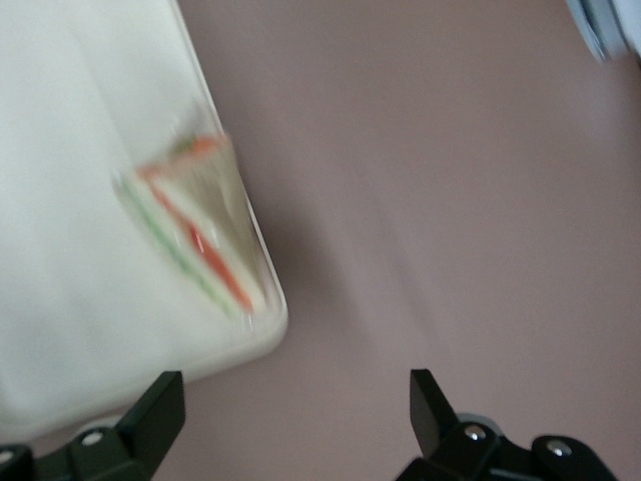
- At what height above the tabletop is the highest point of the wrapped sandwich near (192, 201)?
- 4.3 inches.
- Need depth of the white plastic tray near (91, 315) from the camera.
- 12.5 inches.
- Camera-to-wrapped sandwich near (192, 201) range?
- 8.8 inches.
